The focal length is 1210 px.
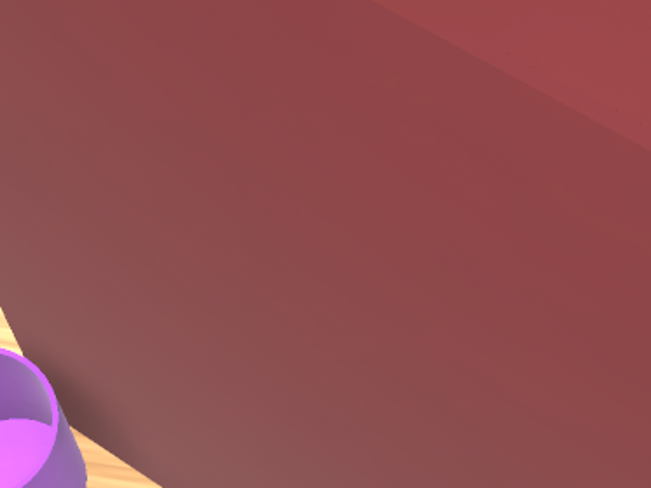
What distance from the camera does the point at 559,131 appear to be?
8.76 inches

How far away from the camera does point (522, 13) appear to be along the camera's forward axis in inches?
8.81

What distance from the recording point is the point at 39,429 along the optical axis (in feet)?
2.377

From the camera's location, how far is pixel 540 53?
0.220 m
